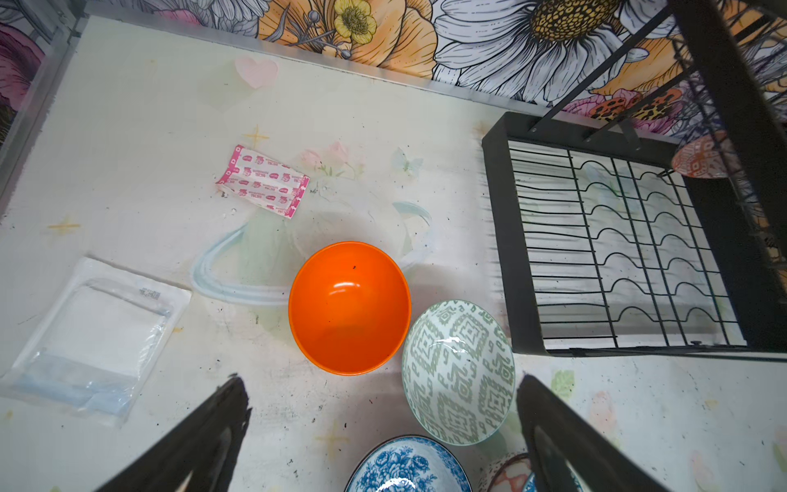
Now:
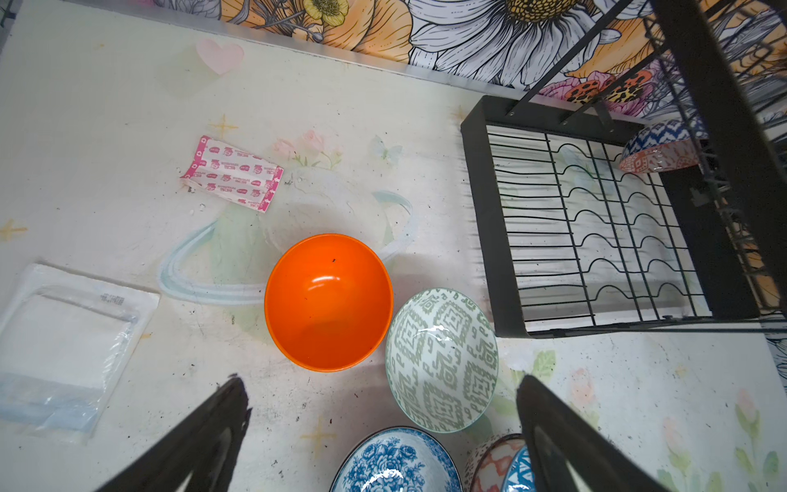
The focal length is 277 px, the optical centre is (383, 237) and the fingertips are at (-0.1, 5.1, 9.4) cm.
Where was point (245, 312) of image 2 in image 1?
[268, 313]
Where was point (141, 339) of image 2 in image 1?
[173, 332]
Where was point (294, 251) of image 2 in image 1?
[317, 256]
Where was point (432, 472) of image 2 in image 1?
[444, 484]
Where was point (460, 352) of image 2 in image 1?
[475, 365]
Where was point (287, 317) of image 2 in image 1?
[308, 319]
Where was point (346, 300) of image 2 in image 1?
[365, 306]
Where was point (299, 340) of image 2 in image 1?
[318, 343]
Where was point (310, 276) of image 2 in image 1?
[331, 281]
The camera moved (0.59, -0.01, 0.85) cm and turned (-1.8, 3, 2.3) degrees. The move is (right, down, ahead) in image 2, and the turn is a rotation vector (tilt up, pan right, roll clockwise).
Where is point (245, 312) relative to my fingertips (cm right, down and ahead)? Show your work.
In image 1: (268, 313)
Lens distortion: small
With the camera's turn undone = (268, 313) rotated by (1.8, -3, -2.3) degrees = (255, 310)
Shift in x = 255 - 245 = 10 px
Pixels from centre = 255 - 383 = -128 px
Depth = (focal length * move right - pixels from centre * move ahead) / shift = (277 * 0.59 - (-128) * 0.85) / 10 = (163.43 - (-108.8)) / 10 = 272.23 / 10 = 27.2 cm
Right of the camera: about -13.6 cm
Down from the camera: about 6.9 cm
Offset = (right, down, depth) - fingertips = (-13.6, 6.9, 27.2) - (-0.1, 5.1, 9.4) = (-13.5, 1.8, 17.8) cm
Between the fingers? no
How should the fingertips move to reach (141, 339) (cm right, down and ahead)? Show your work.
In image 1: (173, 332)
Lens distortion: small
With the camera's turn undone = (173, 332) rotated by (1.8, -3, -2.3) degrees = (156, 335)
Shift in x = 156 - 141 = 15 px
Pixels from centre = 156 - 383 = -227 px
Depth = (focal length * move right - pixels from centre * move ahead) / shift = (277 * 0.59 - (-227) * 0.85) / 15 = (163.43 - (-192.95)) / 15 = 356.38 / 15 = 23.8 cm
Right of the camera: about -20.9 cm
Down from the camera: about 8.2 cm
Offset = (right, down, depth) - fingertips = (-20.9, 8.2, 23.8) - (-0.1, 5.1, 9.4) = (-20.8, 3.1, 14.4) cm
Between the fingers? no
